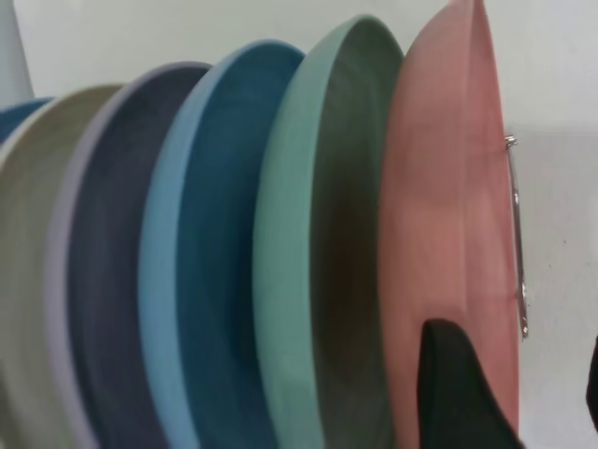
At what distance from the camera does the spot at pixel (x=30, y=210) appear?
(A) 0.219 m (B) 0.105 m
A
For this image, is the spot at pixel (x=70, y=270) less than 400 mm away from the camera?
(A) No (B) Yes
B
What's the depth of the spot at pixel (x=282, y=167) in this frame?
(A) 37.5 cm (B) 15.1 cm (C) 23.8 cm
B
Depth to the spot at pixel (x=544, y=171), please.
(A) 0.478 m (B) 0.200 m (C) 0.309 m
C
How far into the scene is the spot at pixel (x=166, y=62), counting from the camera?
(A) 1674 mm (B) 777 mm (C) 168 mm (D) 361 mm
D
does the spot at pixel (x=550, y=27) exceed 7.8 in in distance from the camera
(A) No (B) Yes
B
